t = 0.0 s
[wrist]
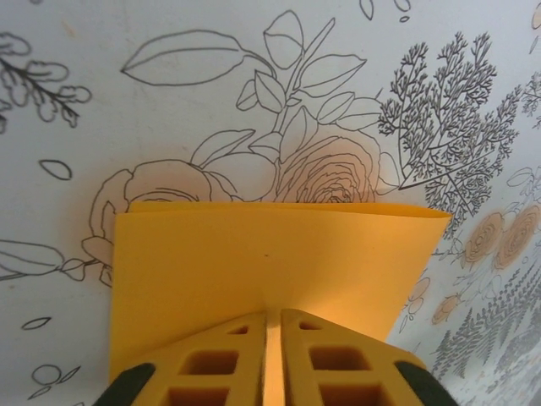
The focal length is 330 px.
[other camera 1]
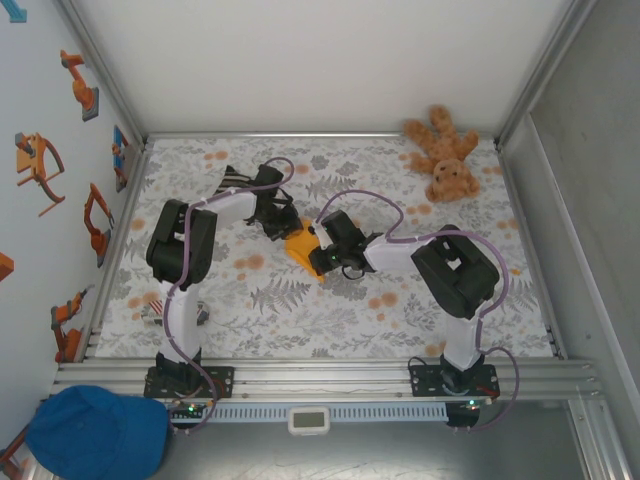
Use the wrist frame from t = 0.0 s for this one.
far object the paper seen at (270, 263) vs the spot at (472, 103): the spot at (472, 103)
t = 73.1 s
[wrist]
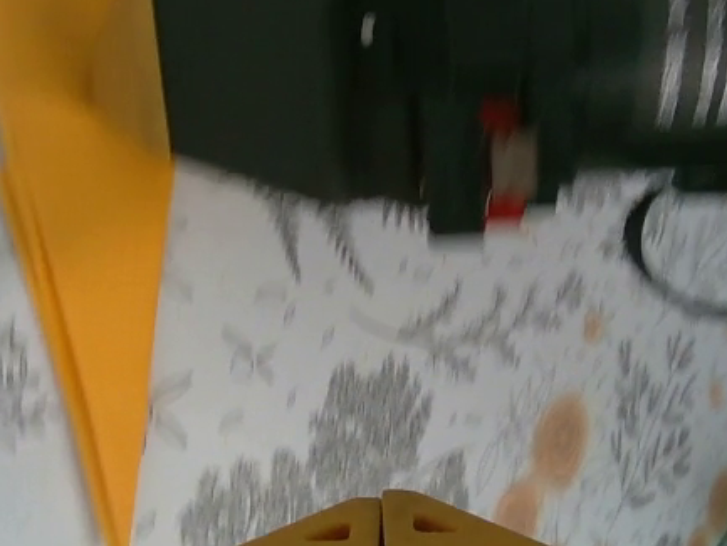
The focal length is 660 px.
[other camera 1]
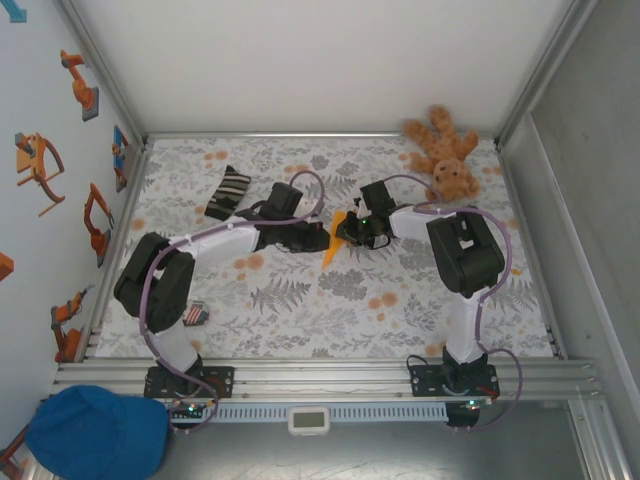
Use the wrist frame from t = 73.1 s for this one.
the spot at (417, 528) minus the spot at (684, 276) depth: -275 mm
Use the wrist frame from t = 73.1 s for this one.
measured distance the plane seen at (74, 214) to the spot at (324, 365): 83 mm
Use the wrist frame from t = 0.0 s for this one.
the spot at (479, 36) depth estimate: 90 mm
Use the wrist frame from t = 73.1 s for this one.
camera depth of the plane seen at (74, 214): 151 mm
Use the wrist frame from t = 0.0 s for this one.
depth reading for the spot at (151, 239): 64 mm
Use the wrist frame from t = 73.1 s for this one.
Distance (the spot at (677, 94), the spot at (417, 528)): 82 mm
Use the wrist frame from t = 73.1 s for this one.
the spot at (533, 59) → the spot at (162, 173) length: 104 mm
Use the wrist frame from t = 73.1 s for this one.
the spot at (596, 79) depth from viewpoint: 108 mm
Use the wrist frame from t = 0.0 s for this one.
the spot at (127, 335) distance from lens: 70 mm
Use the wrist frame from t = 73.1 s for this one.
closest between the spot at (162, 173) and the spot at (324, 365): the spot at (162, 173)
